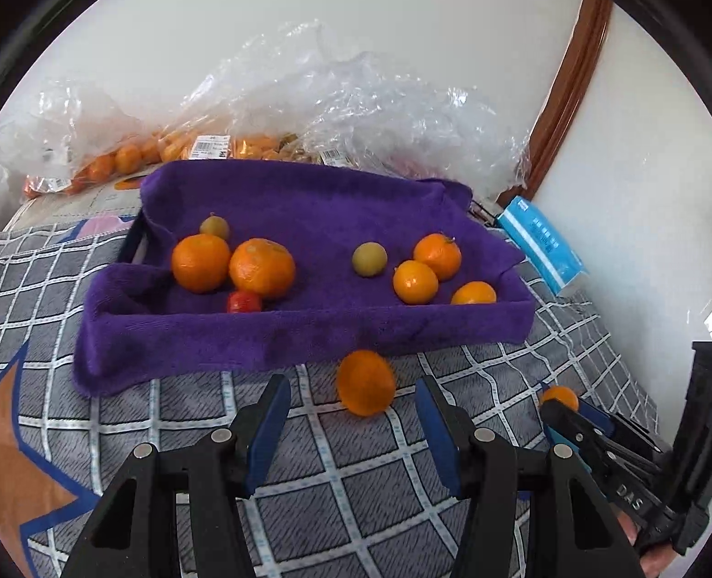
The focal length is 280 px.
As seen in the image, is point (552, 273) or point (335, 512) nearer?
point (335, 512)

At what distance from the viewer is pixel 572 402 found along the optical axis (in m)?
0.14

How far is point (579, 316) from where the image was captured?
0.971 ft

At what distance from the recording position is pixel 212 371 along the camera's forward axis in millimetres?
131

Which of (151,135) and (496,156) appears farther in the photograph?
(496,156)

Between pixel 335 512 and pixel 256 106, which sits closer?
pixel 335 512

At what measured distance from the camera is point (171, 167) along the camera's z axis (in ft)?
0.68

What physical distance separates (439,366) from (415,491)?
9.0cm

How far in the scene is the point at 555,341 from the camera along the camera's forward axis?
0.23m

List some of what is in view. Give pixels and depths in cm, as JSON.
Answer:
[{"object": "tray", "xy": [518, 319], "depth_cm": 21.2}, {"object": "purple towel", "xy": [313, 207], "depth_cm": 27.5}, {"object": "bed", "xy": [358, 508], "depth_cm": 10.3}, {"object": "small greenish fruit", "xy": [215, 226], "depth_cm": 18.3}, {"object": "small red fruit", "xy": [244, 301], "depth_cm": 14.6}]

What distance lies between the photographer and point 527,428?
0.16 metres

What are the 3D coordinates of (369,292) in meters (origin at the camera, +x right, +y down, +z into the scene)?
(0.010, 0.003, 0.208)

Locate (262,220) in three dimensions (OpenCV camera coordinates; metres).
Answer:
(-0.083, -0.062, 0.236)

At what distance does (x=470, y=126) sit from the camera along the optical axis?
29.6 cm

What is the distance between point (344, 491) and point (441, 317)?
0.12 meters

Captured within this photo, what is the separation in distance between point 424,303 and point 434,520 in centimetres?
14.8

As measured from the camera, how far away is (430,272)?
20.5cm

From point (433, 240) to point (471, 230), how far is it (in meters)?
0.09
